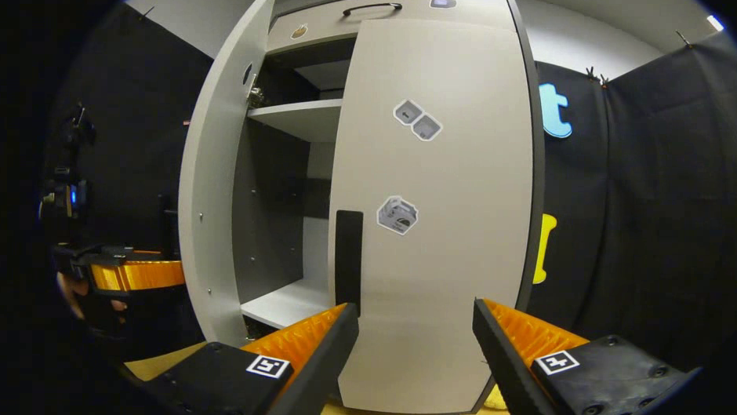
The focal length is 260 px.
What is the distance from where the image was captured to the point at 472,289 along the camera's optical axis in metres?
0.246

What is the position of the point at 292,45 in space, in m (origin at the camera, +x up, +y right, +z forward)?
(0.362, -0.171, 0.391)

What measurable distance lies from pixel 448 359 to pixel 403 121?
0.337 meters

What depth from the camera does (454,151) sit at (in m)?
0.247

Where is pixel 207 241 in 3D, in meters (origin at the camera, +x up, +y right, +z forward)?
(-0.069, -0.281, 0.366)

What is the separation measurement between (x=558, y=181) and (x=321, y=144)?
2.781 ft

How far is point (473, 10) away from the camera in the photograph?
286mm

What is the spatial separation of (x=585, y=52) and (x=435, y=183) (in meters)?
1.421

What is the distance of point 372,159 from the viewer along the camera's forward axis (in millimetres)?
266

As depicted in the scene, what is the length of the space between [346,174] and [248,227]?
317mm

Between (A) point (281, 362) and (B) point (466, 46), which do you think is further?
(B) point (466, 46)

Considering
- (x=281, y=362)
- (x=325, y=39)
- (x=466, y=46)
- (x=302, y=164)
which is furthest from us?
(x=302, y=164)

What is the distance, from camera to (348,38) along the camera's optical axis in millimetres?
369

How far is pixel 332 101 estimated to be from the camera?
38.0 centimetres

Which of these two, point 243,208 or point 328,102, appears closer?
point 328,102

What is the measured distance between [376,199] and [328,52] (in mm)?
397

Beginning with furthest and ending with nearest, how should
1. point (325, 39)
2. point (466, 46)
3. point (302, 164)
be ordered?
point (302, 164), point (325, 39), point (466, 46)

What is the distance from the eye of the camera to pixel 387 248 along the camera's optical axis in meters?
0.265

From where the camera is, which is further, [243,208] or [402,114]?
[243,208]

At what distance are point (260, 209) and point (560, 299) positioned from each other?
3.663 feet

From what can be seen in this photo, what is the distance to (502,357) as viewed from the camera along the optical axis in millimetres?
79

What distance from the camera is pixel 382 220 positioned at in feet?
0.869

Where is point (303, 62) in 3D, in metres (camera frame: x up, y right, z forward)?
(0.360, -0.163, 0.462)
